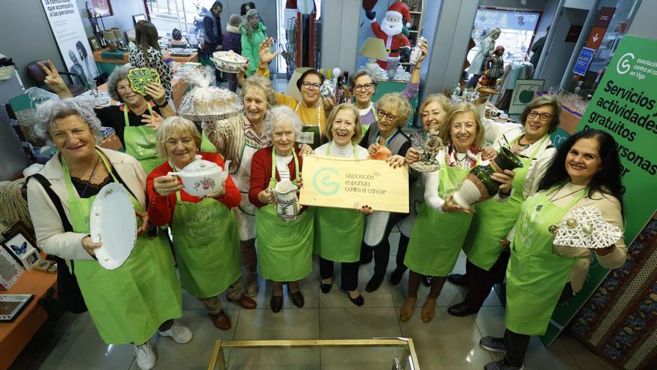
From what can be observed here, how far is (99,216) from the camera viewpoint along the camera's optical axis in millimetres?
1579

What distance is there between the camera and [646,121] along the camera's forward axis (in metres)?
2.02

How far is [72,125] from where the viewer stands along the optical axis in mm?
1611

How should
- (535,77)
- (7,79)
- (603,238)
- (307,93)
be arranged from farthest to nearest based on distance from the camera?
1. (535,77)
2. (7,79)
3. (307,93)
4. (603,238)

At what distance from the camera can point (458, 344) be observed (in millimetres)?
2676

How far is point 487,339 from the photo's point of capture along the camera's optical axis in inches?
104

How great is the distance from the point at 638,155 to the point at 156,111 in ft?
11.0

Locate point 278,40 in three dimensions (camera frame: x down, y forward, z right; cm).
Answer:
(-437, 980, -153)

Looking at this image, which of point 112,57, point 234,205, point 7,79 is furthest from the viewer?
point 112,57

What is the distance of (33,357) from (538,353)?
3964mm

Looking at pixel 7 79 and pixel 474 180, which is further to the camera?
pixel 7 79

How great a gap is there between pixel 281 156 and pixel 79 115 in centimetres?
113

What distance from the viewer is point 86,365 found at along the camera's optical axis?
95.4 inches

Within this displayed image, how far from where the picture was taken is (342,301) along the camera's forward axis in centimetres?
300

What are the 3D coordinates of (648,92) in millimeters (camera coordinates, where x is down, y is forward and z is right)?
(-577, 2016, 1994)

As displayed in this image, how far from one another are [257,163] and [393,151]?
3.16 feet

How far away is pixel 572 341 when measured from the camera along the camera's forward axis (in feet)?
8.98

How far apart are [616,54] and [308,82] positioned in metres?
2.21

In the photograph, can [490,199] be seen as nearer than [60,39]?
Yes

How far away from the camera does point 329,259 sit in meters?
2.72

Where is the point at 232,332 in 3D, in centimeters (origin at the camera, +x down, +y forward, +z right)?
(123, 270, -80)

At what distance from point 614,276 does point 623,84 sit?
1.34 m
